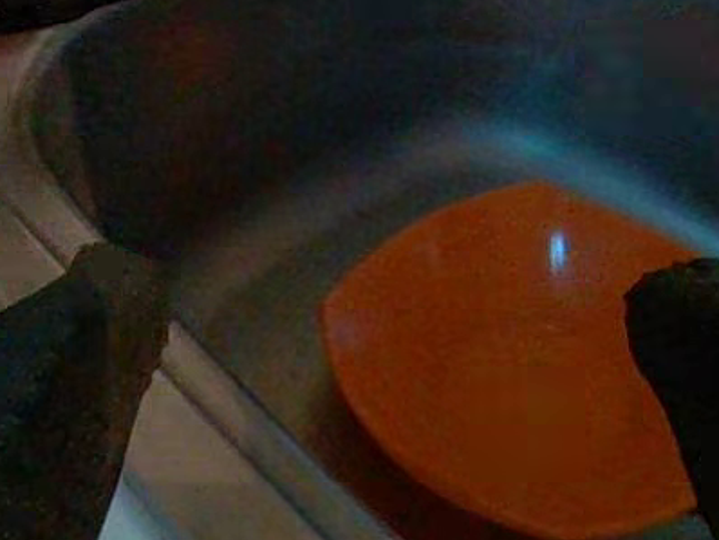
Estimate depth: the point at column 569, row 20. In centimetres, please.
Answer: About 41.3 centimeters.
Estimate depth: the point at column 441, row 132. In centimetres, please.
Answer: About 46.5 centimeters.
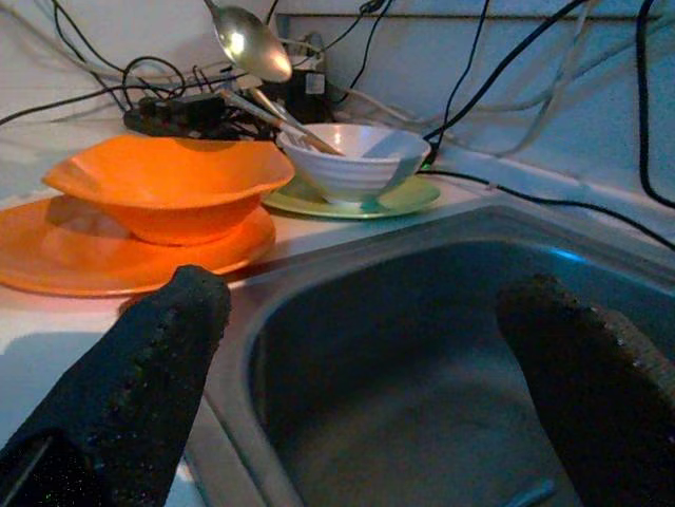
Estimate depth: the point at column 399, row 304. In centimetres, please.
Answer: About 39.0 centimeters.
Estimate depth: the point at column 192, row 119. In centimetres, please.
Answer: About 60.3 centimeters.
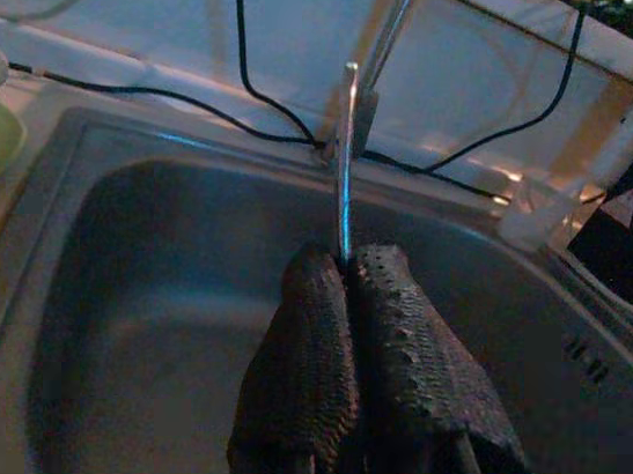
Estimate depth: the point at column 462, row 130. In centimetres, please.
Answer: About 58.4 centimeters.
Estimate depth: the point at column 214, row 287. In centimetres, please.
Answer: About 47.3 centimeters.
